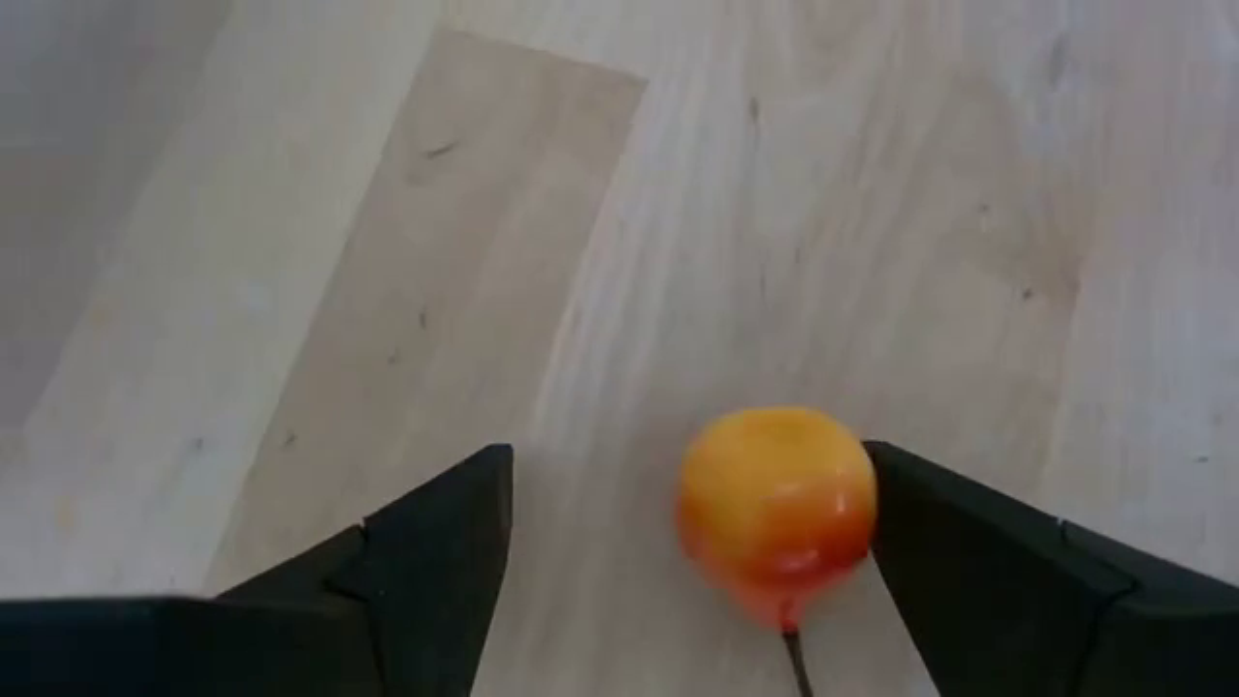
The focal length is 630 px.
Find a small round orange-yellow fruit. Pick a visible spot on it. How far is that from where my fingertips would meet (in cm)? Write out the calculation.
Where the fingertips would meet: pixel (682, 464), depth ≈ 11.0 cm
Small round orange-yellow fruit: pixel (777, 506), depth ≈ 8.9 cm
Forward = object depth - fingertip depth = 8.9 - 11.0 = -2.1 cm
Right of the fingertips ≈ 1.2 cm
Down from the fingertips ≈ 0.2 cm
Straight-line distance = √(forward² + right² + down²) = √((-2.1)² + 1.2² + 0.2²) = 2.4 cm
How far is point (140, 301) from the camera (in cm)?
12.7
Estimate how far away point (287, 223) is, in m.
0.128
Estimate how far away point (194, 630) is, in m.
0.039
